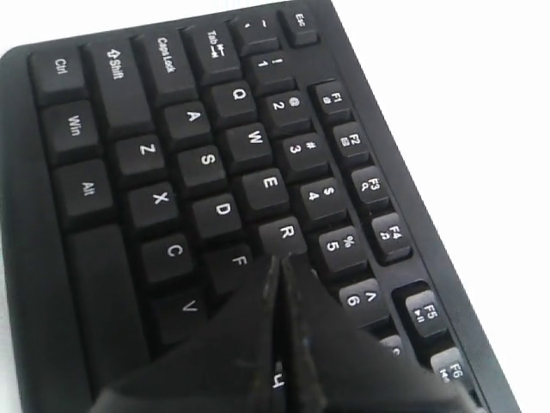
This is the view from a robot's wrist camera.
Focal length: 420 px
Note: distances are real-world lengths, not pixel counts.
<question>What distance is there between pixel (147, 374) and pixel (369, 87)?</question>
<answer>about 14.5 centimeters</answer>
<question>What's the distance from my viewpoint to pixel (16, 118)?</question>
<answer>about 15.0 centimeters</answer>
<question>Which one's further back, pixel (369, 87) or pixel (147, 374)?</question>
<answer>pixel (369, 87)</answer>
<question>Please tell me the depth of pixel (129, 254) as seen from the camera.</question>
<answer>about 13.8 centimeters</answer>
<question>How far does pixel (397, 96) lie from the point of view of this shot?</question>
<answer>about 20.0 centimeters</answer>
